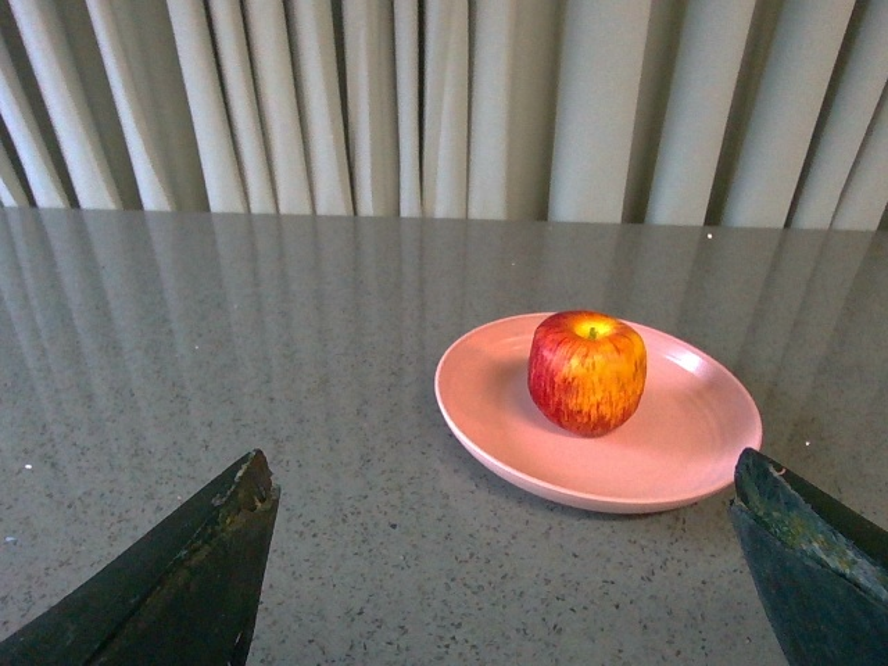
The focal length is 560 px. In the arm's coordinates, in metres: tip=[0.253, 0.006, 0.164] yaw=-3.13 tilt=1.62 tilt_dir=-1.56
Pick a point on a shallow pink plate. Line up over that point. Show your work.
Shallow pink plate: at (670, 457)
Spot straight below the gripper: below the image
Offset right in the image ≈ 0.131 m
Offset up in the image ≈ 0.174 m
Image right, in the arm's axes = (cos(yaw), sin(yaw)) = (cos(-3.13), sin(-3.13)) = (-1.000, -0.012)
Image up, in the arm's axes = (-sin(yaw), cos(yaw)) = (0.012, -1.000)
Move = offset right × image right + offset up × image up = 0.131 × (-1.000, -0.012) + 0.174 × (0.012, -1.000) = (-0.129, -0.176) m
Goal = tip + move = (0.253, 0.006) + (-0.129, -0.176) = (0.124, -0.170) m
Distance to move = √((-0.129)² + (-0.176)²) = 0.218 m
Lined up to begin with (within 0.02 m)? 0.218 ≥ 0.02, so no
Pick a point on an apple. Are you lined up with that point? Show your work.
Apple: at (587, 368)
Spot straight below the gripper: below the image
Offset right in the image ≈ 0.074 m
Offset up in the image ≈ 0.182 m
Image right, in the arm's axes = (cos(yaw), sin(yaw)) = (cos(-3.13), sin(-3.13)) = (-1.000, -0.012)
Image up, in the arm's axes = (-sin(yaw), cos(yaw)) = (0.012, -1.000)
Move = offset right × image right + offset up × image up = 0.074 × (-1.000, -0.012) + 0.182 × (0.012, -1.000) = (-0.072, -0.183) m
Goal = tip + move = (0.253, 0.006) + (-0.072, -0.183) = (0.181, -0.177) m
Distance to move = √((-0.072)² + (-0.183)²) = 0.197 m
Lined up (within 0.02 m)? 0.197 ≥ 0.02, so no
